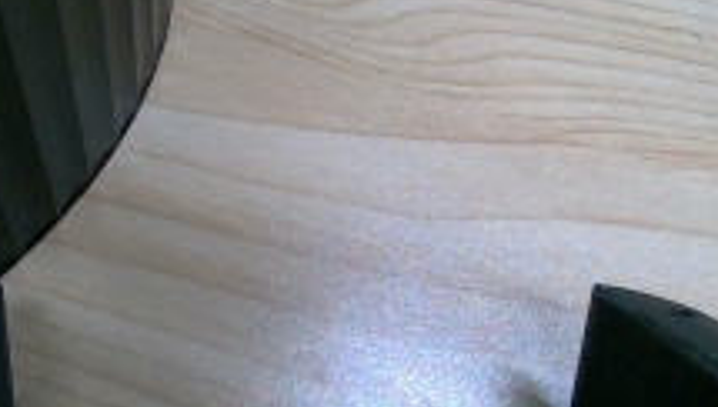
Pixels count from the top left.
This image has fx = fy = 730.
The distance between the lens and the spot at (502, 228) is 5 inches.
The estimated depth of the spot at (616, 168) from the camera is 5 inches.
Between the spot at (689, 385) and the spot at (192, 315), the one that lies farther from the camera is the spot at (192, 315).
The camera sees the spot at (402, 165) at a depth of 5 inches.
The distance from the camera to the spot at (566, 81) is 6 inches.
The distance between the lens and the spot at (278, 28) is 6 inches.
